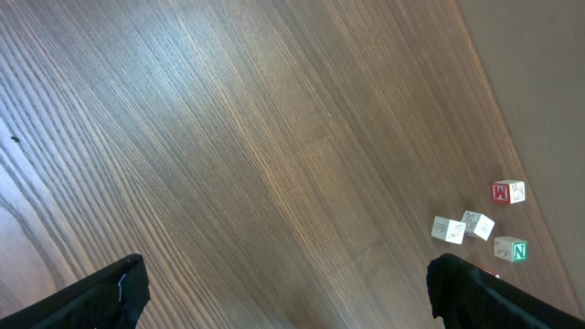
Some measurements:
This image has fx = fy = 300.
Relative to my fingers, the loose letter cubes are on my right.
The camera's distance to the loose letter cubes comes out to 16.6 inches.
